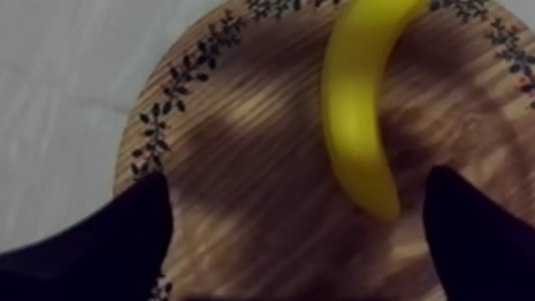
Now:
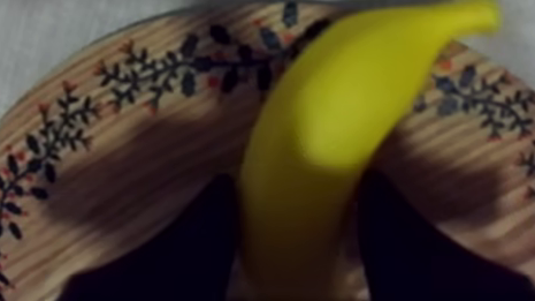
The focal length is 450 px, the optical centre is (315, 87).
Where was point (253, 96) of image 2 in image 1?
[331, 7]
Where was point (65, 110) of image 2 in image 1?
[225, 25]
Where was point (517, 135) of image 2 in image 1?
[479, 19]
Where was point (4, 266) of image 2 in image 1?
[166, 135]
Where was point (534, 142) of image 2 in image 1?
[491, 23]
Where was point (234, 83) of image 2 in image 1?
[320, 1]
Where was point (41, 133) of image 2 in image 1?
[209, 39]
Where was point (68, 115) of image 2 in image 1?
[227, 28]
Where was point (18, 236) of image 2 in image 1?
[183, 110]
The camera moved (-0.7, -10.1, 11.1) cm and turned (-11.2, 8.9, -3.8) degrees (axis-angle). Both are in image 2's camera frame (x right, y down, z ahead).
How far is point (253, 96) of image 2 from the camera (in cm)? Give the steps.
Match in image 1: (331, 7)
Lens distortion: small
Without the rotation = (331, 7) rotated by (11.2, -8.9, 3.8) degrees = (268, -90)
Shift in y = -90 - 96 = -186 px
Pixels from centre = -90 - 87 = -177 px
Depth = (focal length × move down - pixels from centre × move ahead) / shift = (450 × (-10.1) - (-177) × 11.1) / (-186) = (-4545 - (-1964.7)) / (-186) = -2580.3 / (-186) = 13.9 cm
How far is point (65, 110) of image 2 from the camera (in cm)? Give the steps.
Match in image 1: (225, 25)
Lens distortion: too large to triangulate
Depth ≈ 13.3 cm
